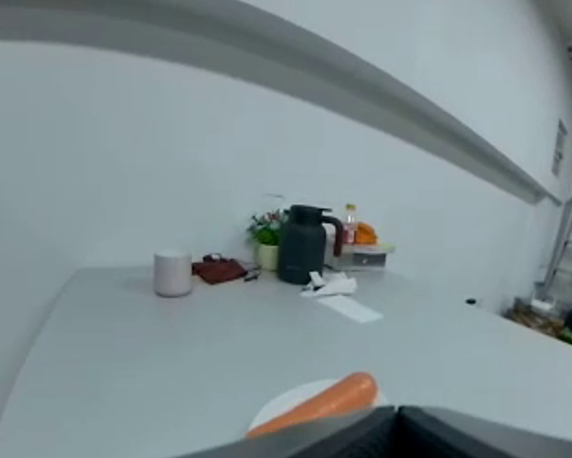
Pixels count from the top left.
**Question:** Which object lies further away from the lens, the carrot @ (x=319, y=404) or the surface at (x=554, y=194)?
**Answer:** The surface at (x=554, y=194) lies farther out.

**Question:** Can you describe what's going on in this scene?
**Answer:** A pale table stands against a plain, light-coloured wall, with a carrot on a white plate close to the camera and part of a dark gripper at the bottom edge. Further back are a light cup-like container, a small potted plant, a dark jug, a bottle and some crumpled white paper or tissue. Off to the right, beyond the table, there is a bit of clutter in the background.

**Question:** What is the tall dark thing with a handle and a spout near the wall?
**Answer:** It looks like a dark insulated jug or carafe.

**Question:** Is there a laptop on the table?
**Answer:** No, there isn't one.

